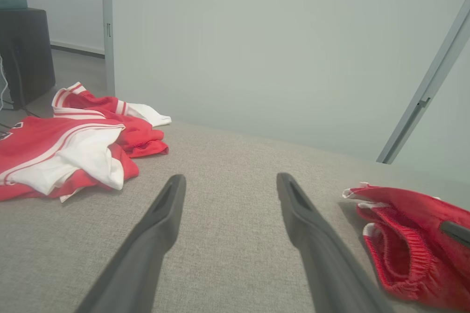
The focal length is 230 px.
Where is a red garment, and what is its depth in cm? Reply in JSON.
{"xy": [433, 273], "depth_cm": 19.6}
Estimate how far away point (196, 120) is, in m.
0.795
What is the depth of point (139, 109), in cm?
47.5
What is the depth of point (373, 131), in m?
0.791
